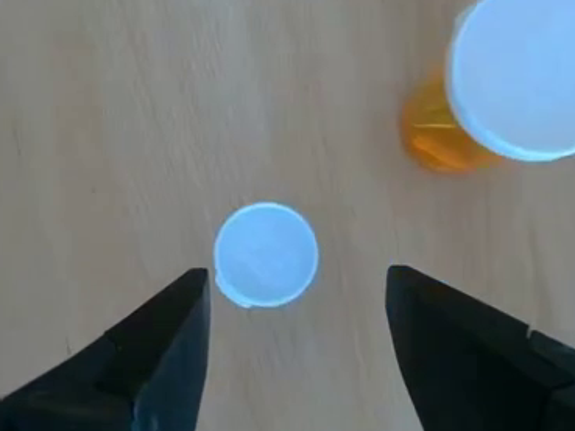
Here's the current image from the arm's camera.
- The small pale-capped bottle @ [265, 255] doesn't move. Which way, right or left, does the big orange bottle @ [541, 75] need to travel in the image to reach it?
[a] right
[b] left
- b
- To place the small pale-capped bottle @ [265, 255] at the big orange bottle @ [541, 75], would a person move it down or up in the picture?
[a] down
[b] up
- b
